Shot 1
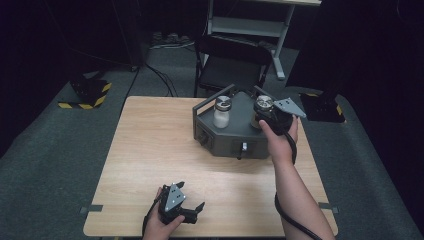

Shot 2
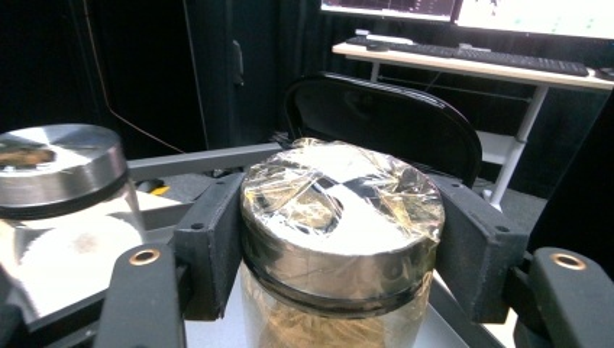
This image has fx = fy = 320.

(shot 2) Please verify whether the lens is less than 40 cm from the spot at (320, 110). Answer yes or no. no
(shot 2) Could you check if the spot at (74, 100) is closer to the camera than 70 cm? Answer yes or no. no
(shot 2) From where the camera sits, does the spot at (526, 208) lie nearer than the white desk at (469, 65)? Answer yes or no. no
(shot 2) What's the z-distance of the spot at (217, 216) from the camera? 7.4 cm
